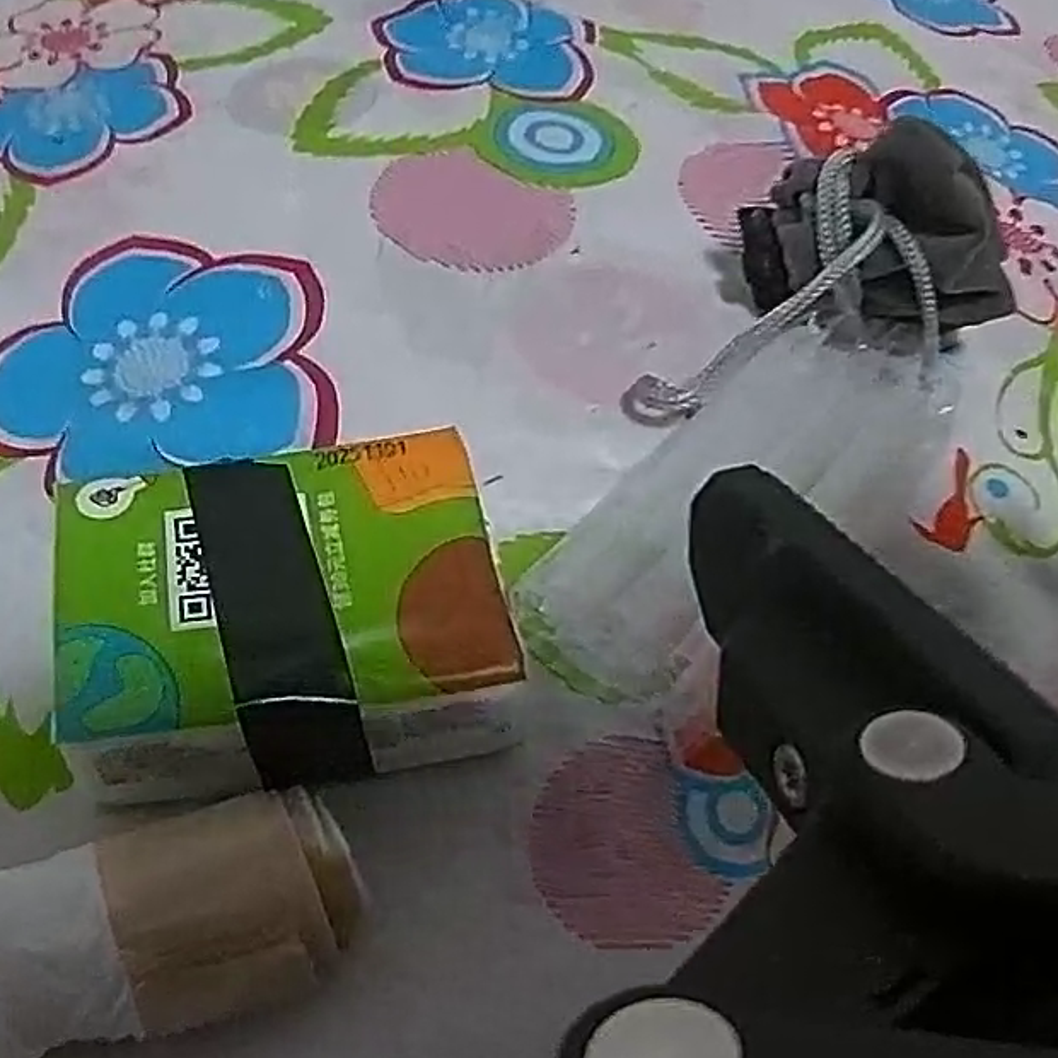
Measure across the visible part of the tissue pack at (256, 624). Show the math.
True size ≈ 7.0 cm
Endpoints: (56, 654), (502, 588)
Apparent size = √((502 − 56)² + (654 − 588)²) = 451 px
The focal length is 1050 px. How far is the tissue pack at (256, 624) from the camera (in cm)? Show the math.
Depth = focal length × true size / apparent size = 1050 × 7.0 / 451 = 16.3 cm
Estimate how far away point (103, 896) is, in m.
0.133
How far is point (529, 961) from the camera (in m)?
0.141
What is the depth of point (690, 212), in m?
0.274
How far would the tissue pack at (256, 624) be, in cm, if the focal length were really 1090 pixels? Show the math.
Depth = focal length × true size / apparent size = 1090 × 7.0 / 451 = 16.9 cm
